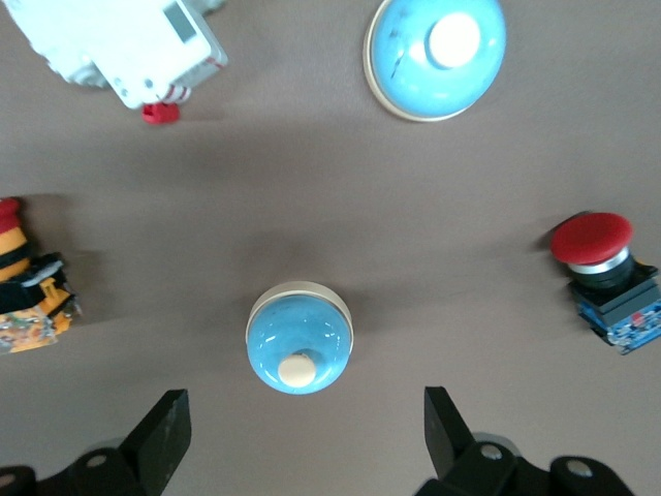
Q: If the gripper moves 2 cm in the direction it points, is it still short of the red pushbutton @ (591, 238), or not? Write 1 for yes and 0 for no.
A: 1
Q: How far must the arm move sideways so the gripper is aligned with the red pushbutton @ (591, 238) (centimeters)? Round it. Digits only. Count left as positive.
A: -15
